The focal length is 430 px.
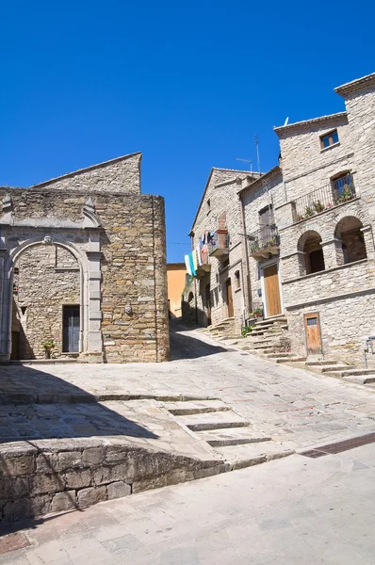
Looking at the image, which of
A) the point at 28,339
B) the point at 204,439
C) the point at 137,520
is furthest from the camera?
the point at 28,339

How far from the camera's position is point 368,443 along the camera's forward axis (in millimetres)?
5891

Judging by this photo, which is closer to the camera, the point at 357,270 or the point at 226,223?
the point at 357,270

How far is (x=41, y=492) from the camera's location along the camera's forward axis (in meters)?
3.84

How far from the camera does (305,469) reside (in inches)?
191

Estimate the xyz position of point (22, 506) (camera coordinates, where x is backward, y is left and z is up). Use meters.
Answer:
(-3.72, 1.44, -1.95)

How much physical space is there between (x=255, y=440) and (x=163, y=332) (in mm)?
6963

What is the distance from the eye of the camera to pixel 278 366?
12680mm

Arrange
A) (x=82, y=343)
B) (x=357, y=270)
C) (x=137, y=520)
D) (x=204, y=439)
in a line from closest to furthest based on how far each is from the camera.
(x=137, y=520) < (x=204, y=439) < (x=82, y=343) < (x=357, y=270)

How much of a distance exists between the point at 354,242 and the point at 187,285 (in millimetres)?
15241

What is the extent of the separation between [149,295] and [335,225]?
308 inches

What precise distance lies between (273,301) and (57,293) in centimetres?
945

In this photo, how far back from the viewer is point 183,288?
3362 centimetres

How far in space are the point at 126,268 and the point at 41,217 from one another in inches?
114

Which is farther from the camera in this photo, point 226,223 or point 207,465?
point 226,223

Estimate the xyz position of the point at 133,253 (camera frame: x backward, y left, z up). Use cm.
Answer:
(-1309, 166, 88)

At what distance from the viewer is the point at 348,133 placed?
1745cm

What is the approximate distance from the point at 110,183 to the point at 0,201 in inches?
326

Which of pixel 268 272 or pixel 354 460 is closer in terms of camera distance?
pixel 354 460

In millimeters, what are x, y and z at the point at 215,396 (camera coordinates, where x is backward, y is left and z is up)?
(-8227, -534, -2200)

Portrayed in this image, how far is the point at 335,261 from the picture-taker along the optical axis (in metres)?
15.8

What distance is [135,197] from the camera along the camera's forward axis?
13531mm

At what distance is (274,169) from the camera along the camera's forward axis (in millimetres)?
19766
